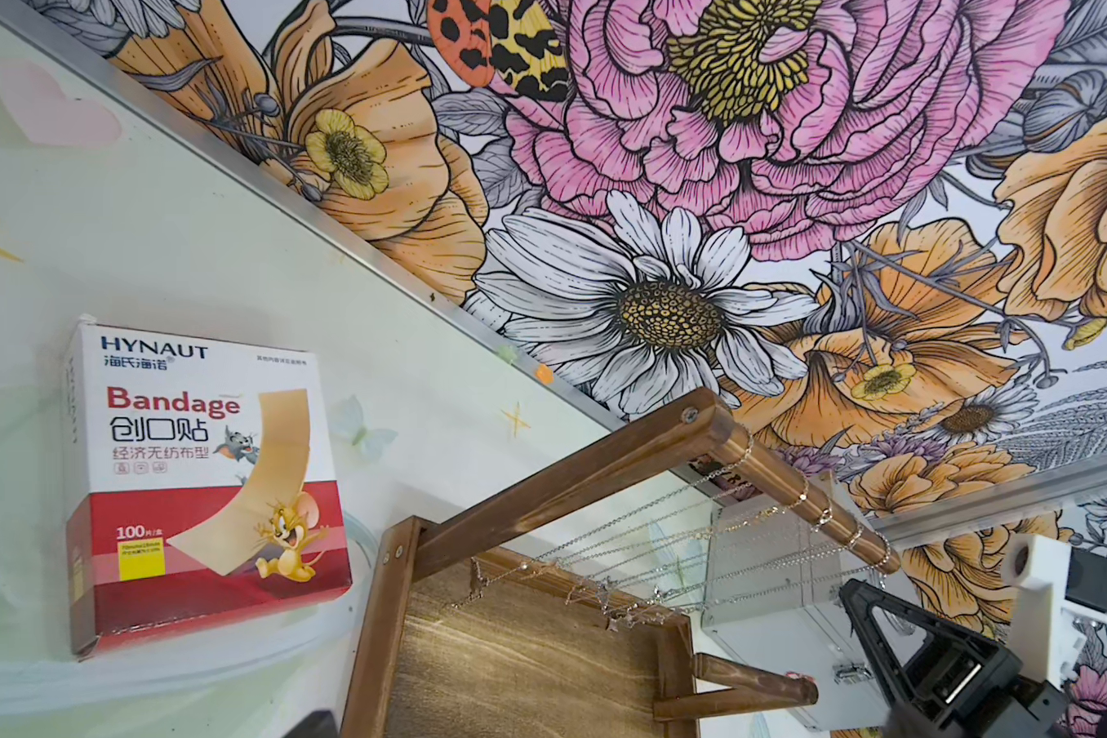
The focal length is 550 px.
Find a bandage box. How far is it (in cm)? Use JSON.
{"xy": [206, 527], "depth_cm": 25.4}
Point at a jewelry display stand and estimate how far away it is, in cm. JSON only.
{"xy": [522, 701], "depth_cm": 39.9}
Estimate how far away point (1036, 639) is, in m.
0.331
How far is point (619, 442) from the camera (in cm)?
24.9
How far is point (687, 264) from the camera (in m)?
0.475
